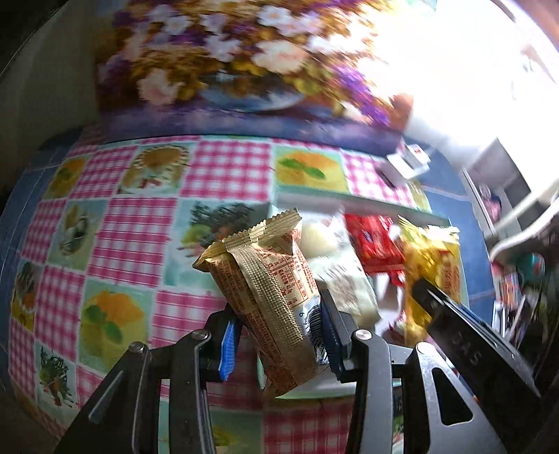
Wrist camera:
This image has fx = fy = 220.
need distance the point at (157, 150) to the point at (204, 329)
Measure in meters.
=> 0.337 m
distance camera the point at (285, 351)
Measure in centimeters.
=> 9.1 cm
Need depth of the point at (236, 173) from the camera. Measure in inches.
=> 11.5 in
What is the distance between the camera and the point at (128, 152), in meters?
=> 0.292 m
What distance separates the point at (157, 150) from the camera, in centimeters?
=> 29.9 cm
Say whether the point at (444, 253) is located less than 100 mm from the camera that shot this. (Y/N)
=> N
